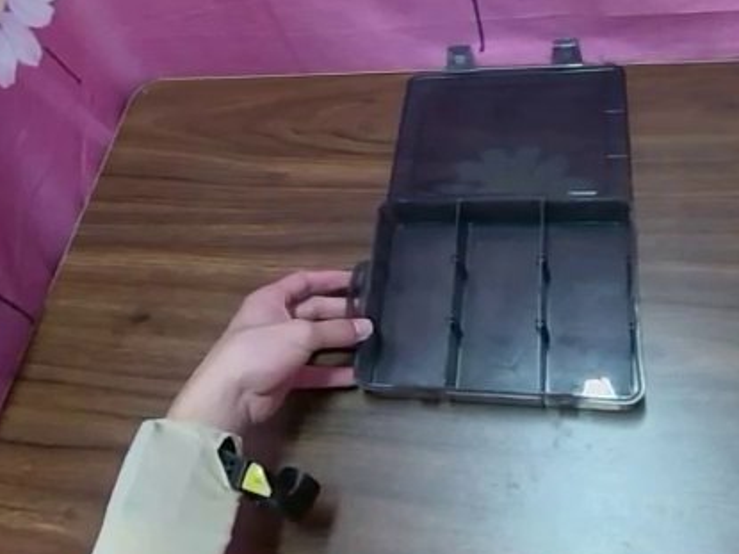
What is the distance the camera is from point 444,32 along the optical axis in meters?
0.665

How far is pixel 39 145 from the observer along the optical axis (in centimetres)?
68.0

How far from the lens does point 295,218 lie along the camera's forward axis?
2.207 ft

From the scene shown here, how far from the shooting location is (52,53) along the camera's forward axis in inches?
26.40

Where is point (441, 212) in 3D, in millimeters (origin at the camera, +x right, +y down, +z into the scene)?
(56, -55, 628)

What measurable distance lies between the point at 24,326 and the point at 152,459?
0.267 metres

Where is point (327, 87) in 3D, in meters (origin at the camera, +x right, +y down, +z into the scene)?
(-0.039, -0.190, 0.723)

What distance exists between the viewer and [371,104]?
2.351ft

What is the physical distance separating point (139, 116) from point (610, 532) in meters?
0.551

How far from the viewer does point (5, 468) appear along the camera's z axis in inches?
25.19

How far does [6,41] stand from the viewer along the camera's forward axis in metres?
0.616

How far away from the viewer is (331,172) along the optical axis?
26.89 inches

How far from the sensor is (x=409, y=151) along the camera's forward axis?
66.3 centimetres

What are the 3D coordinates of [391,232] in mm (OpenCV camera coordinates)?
(16, -38, 624)
